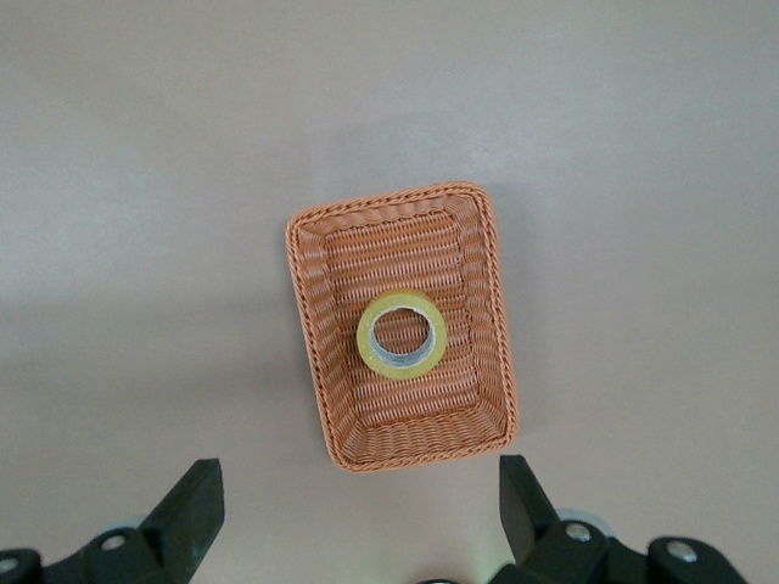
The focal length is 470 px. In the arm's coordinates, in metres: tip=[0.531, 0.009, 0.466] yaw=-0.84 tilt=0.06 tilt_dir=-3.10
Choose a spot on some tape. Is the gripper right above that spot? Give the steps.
Tape: at (396, 365)
Going straight down, the gripper lands at: (394, 282)
Offset right in the picture ≈ 0.003 m
Offset up in the picture ≈ -0.100 m
Picture right, in the arm's axes = (cos(yaw), sin(yaw)) = (cos(-0.84), sin(-0.84)) = (0.667, -0.745)
Picture up, in the arm's axes = (-sin(yaw), cos(yaw)) = (0.745, 0.667)
Move = offset right × picture right + offset up × picture up = 0.003 × (0.667, -0.745) + (-0.100) × (0.745, 0.667) = (-0.072, -0.069) m
Goal = tip + move = (0.531, 0.009) + (-0.072, -0.069) = (0.459, -0.060) m
Distance to move = √((-0.072)² + (-0.069)²) = 0.100 m
Lined up (within 0.02 m)? 0.100 ≥ 0.02, so no
